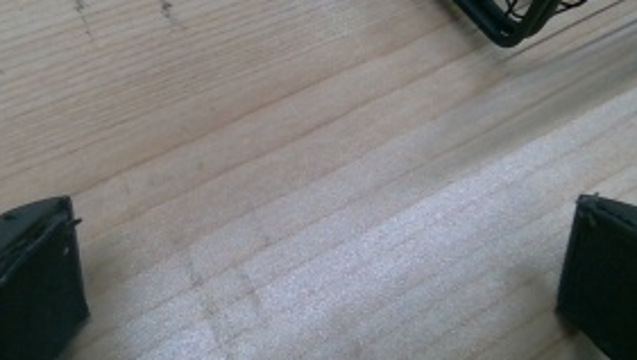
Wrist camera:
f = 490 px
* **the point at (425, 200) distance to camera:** 4.3 inches
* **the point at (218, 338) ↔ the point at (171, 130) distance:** 1.9 inches
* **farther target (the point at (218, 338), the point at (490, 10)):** The point at (490, 10)
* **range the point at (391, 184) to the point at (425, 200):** 0.3 inches
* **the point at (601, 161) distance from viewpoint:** 4.6 inches
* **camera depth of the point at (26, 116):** 4.3 inches
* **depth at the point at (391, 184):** 4.3 inches
